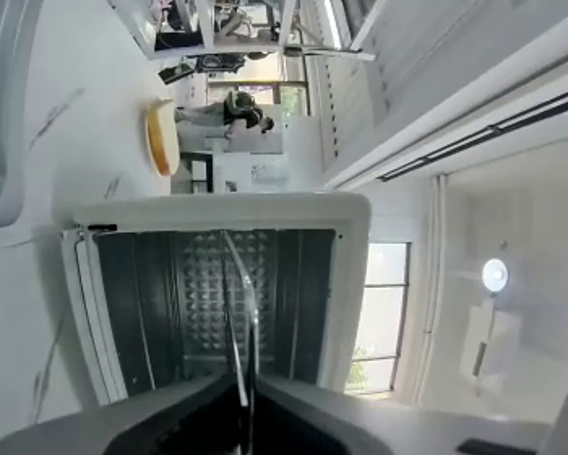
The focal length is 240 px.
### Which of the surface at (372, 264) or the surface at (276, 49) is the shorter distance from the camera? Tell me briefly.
The surface at (276, 49) is closest.

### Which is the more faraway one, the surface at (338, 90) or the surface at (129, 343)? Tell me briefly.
The surface at (338, 90), I'd say.

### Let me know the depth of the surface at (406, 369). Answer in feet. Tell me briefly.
Roughly 16.3ft.

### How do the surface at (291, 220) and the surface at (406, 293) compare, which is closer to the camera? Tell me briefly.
It looks like the surface at (291, 220) is nearer.

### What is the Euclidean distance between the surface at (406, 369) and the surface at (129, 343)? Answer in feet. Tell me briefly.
My estimate is 21.0ft.

